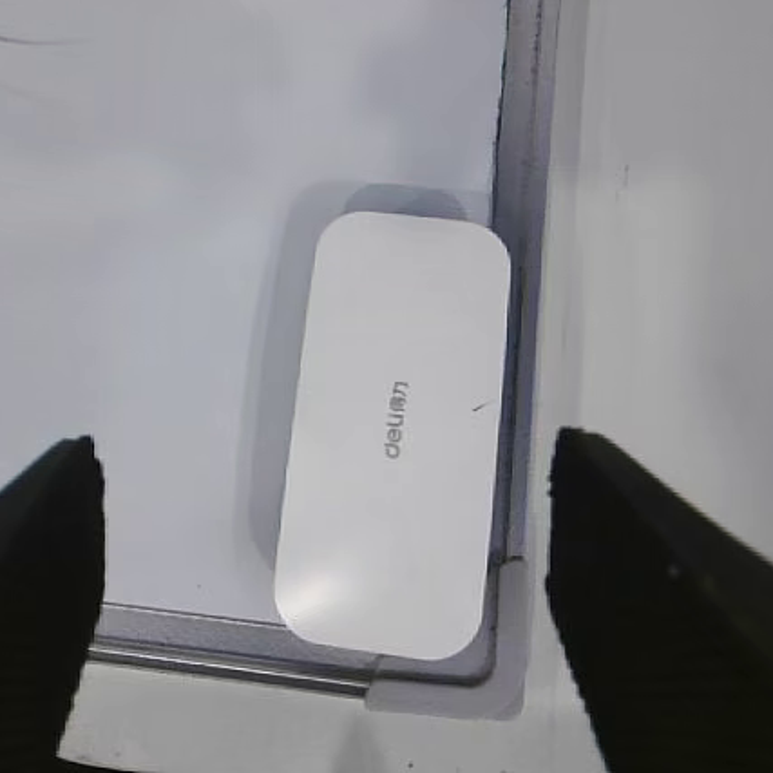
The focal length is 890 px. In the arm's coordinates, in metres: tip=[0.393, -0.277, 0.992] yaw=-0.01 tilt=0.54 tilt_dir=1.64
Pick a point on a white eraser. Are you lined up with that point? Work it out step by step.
White eraser: at (393, 429)
Going straight down, the gripper lands at: (334, 446)
Offset right in the image: about 0.018 m
Offset up in the image: about 0.005 m
Image right, in the arm's axes = (cos(yaw), sin(yaw)) = (cos(-0.01), sin(-0.01)) = (1.000, -0.010)
Image up, in the arm's axes = (-sin(yaw), cos(yaw)) = (0.010, 1.000)
Move = offset right * image right + offset up * image up = 0.018 * (1.000, -0.010) + 0.005 * (0.010, 1.000) = (0.018, 0.005) m
Goal = tip + move = (0.393, -0.277) + (0.018, 0.005) = (0.411, -0.272) m
Distance to move = sqrt(0.018^2 + 0.005^2) = 0.019 m
Lined up (within 0.02 m)? 0.019 < 0.02, so yes
